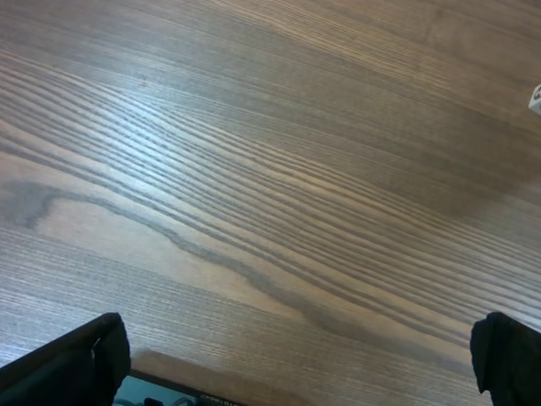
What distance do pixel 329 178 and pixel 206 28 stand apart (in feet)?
0.659

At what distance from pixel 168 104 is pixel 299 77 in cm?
13.4

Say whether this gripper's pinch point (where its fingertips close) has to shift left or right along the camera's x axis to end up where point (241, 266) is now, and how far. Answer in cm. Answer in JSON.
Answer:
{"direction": "left", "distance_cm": 3.5}

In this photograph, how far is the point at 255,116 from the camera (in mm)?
371

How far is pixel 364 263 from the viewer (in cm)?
34.7

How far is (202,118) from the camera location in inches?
14.55

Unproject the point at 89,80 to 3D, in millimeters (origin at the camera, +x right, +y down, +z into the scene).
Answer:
(-175, -119, 375)

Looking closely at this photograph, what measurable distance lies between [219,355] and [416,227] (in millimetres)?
223

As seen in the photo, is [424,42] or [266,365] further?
[424,42]

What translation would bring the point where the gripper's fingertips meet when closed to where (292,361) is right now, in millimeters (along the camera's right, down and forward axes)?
(12, 111, 238)

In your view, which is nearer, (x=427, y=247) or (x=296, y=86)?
(x=427, y=247)

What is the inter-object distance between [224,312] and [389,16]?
1.166ft

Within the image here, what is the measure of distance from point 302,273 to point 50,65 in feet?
1.040

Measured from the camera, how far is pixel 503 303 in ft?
1.119

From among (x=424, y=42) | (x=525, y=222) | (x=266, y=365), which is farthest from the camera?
(x=424, y=42)

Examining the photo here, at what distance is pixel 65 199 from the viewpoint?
14.01 inches

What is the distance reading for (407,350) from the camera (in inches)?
13.15

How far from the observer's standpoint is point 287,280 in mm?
345

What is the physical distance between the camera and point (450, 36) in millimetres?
388

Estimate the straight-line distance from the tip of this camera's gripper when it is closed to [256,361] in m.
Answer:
0.263

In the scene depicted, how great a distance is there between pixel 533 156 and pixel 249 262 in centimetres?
32.2

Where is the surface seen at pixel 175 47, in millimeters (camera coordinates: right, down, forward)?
(-96, -157, 382)

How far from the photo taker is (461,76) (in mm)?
381

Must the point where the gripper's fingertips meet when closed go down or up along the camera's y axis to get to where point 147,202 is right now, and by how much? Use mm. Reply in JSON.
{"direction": "up", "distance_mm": 34}

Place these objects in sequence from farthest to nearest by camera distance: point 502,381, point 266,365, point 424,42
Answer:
point 424,42 → point 266,365 → point 502,381

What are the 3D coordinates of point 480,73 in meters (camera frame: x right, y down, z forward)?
(0.232, -0.143, 0.381)

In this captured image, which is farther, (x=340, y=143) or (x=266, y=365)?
(x=340, y=143)
